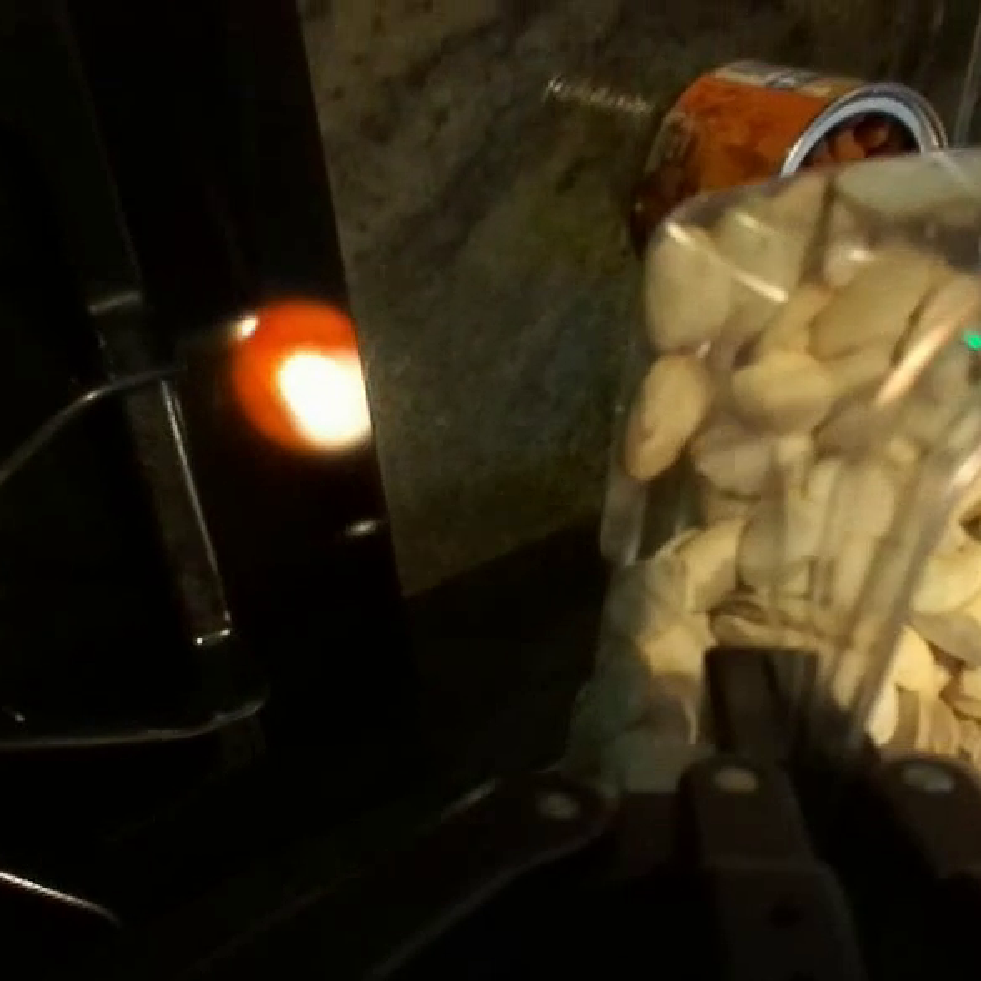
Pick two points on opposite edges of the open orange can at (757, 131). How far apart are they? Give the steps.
Real size ≈ 8.6 cm
Endpoints: (643, 172), (898, 83)
Apparent size = √((898 - 643)² + (172 - 83)²) = 270 px
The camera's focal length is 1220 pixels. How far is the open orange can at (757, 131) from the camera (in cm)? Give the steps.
Distance = focal length · real size / apparent size = 1220 · 8.6 / 270 = 38.9 cm
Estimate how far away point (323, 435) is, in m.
0.382
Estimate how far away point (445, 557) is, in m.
0.449
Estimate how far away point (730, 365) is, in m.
0.162
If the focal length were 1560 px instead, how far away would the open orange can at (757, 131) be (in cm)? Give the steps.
Distance = focal length · real size / apparent size = 1560 · 8.6 / 270 = 49.7 cm
